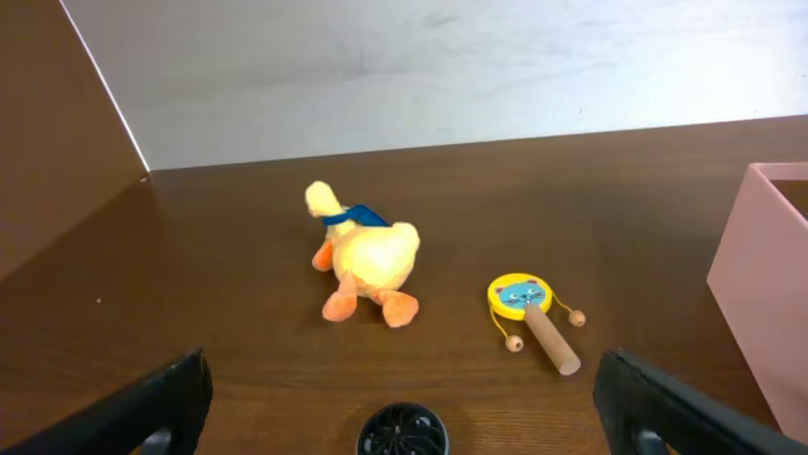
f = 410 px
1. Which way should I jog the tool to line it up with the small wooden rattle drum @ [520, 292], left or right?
right
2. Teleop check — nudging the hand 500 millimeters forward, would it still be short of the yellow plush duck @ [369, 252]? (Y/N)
N
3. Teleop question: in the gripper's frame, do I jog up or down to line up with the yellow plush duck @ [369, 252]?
down
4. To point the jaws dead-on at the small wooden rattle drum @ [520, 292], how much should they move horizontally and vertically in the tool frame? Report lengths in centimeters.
9.2 centimeters right; 11.9 centimeters down
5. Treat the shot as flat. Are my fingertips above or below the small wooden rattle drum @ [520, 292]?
below
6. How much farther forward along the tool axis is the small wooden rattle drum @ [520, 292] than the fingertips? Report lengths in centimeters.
20.2 centimeters
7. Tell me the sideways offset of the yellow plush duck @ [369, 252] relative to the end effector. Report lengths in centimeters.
3.0 centimeters left
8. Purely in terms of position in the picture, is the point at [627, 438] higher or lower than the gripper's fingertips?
lower
